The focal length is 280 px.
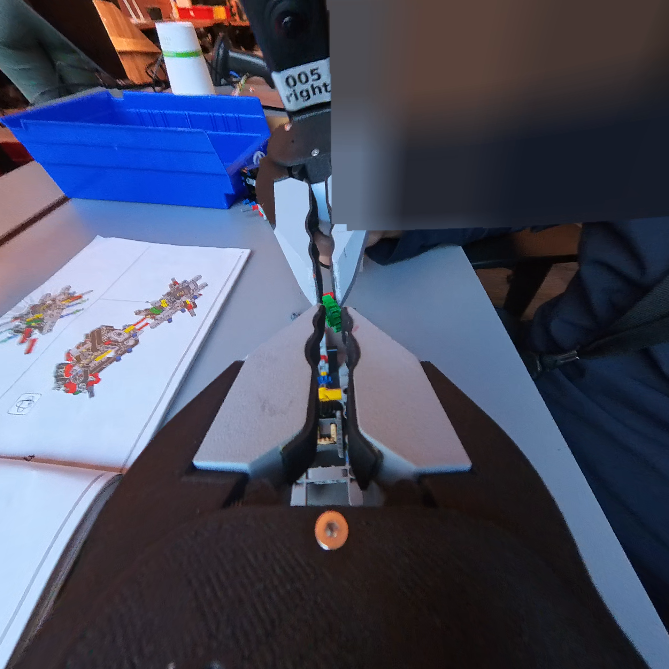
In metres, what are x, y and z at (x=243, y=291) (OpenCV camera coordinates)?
(-0.097, -0.045, 0.299)

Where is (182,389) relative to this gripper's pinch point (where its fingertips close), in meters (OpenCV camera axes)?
(-0.120, 0.058, 0.070)

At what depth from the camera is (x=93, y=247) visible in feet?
1.118

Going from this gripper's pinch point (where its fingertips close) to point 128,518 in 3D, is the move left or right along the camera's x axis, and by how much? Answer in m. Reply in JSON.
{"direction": "left", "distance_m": 0.040}

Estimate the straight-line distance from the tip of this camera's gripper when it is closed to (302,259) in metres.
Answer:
0.038

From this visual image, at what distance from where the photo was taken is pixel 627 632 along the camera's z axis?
13.6 centimetres

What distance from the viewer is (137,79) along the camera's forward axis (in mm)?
2513

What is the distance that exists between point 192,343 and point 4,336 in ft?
0.544

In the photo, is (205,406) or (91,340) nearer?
(205,406)

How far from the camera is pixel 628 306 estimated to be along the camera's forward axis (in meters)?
0.223

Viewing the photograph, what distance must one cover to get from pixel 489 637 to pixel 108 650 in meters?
0.052

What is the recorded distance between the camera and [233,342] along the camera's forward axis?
0.832 feet

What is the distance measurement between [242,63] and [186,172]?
0.528m

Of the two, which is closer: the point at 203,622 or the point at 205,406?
the point at 203,622

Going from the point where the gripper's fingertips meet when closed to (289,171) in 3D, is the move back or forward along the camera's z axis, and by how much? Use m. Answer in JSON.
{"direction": "forward", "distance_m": 0.049}

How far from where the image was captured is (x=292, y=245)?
0.567ft

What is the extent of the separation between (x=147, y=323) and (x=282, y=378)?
0.767ft

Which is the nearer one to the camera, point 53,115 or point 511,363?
point 511,363

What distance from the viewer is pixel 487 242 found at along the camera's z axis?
408mm

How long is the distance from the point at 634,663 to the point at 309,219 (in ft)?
0.645

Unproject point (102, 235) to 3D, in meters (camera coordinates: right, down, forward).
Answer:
(-0.307, -0.131, 0.371)

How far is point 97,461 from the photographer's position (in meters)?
0.181

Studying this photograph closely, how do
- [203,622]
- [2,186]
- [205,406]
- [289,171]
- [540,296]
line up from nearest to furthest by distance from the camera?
[203,622]
[205,406]
[289,171]
[2,186]
[540,296]

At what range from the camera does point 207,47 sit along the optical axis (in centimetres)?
305.6

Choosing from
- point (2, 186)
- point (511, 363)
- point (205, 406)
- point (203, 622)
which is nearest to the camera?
point (203, 622)

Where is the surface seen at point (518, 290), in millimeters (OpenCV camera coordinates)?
(334, -79, 510)

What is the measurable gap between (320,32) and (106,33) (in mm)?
3166
